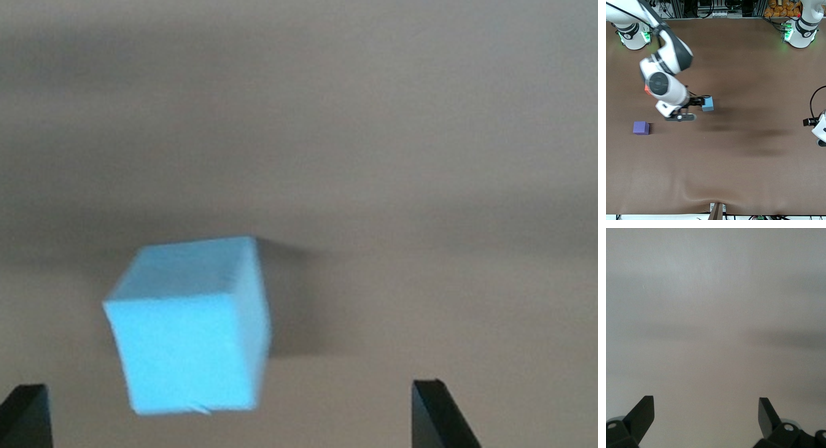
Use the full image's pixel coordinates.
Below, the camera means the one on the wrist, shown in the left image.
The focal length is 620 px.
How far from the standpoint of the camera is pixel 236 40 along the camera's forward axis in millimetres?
286

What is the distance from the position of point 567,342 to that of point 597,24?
0.528ft

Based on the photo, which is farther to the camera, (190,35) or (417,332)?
(417,332)

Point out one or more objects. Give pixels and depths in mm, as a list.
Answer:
- blue block (190,326): 260 mm

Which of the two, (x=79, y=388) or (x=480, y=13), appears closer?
(x=480, y=13)

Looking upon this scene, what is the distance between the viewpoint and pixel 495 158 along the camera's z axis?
11.66 inches

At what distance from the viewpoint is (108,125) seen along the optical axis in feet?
1.013

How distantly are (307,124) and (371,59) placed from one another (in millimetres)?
44

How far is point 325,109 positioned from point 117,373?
0.202 m

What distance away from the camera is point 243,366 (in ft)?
0.874

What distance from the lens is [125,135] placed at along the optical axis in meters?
0.310

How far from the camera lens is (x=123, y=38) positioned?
291 mm

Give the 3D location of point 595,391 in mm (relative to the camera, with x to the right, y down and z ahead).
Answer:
(156, 88, 339)

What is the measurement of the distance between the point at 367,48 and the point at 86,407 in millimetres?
271

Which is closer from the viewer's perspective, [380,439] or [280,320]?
[280,320]

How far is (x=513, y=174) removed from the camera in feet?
0.978

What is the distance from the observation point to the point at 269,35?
0.931ft

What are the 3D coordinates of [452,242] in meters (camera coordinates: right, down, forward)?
(0.077, 0.009, 0.315)
